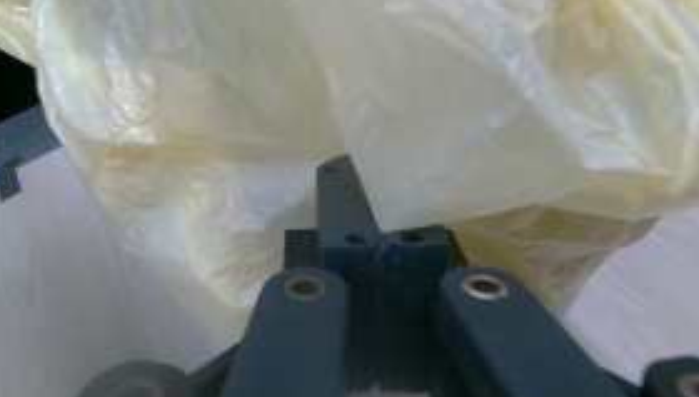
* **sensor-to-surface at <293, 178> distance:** 137 millimetres
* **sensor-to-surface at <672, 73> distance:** 90 millimetres
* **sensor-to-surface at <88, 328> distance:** 406 millimetres
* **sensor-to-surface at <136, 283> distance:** 424 millimetres
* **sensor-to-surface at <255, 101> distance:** 121 millimetres
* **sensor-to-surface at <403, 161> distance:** 90 millimetres
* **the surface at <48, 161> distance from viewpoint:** 524 millimetres
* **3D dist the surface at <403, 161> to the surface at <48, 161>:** 535 millimetres
